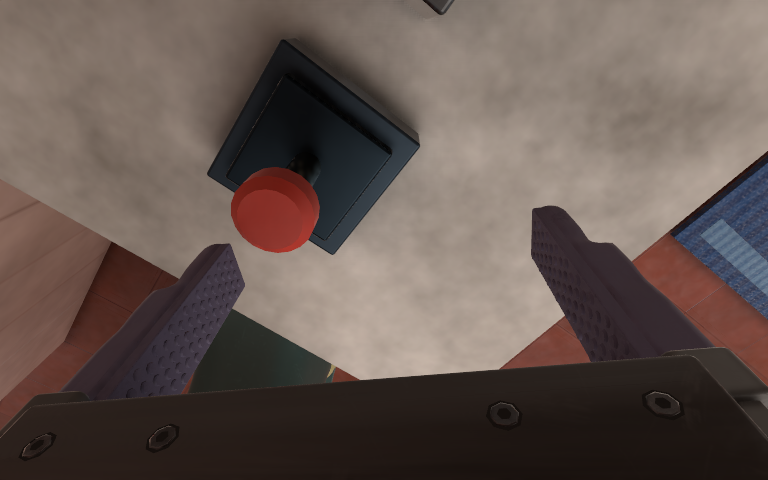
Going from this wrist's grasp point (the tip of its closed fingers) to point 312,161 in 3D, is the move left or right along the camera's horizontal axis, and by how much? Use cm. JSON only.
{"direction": "left", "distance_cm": 3.5}

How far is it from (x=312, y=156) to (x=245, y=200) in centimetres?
6.8

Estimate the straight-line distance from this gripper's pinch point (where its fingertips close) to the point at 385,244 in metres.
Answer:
0.133

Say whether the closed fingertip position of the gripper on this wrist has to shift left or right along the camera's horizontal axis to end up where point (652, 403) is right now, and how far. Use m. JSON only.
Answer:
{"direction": "right", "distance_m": 0.037}

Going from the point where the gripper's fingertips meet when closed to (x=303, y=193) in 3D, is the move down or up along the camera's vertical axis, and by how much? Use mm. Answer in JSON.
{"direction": "up", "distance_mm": 22}

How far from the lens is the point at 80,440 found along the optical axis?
6.3 centimetres

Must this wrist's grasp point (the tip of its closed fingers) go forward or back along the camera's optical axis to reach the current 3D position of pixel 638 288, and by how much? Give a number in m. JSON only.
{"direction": "back", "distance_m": 0.058}

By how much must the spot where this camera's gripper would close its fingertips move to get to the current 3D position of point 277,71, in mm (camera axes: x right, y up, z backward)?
(-53, 90, -56)

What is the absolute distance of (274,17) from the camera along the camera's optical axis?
0.222 metres

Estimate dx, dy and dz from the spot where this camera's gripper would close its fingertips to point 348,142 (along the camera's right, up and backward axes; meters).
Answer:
(-0.017, 0.055, -0.062)

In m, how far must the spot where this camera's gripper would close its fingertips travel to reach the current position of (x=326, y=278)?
0.156

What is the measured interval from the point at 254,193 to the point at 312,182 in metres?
0.049

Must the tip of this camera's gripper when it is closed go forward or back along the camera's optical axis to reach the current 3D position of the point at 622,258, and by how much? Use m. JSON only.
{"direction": "back", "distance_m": 0.046}

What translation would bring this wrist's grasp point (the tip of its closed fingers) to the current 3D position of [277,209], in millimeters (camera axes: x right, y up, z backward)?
(-40, 15, -5)

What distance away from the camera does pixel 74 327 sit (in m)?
1.511

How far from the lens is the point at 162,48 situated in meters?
0.232

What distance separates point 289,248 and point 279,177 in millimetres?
30

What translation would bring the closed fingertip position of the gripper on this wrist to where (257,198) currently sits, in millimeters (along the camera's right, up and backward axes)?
(-47, 19, -3)

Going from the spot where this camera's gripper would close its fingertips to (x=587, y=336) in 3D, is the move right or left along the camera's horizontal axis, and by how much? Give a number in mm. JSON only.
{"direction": "right", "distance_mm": 54}

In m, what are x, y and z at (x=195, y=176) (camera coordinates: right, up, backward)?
(-0.124, 0.042, -0.267)
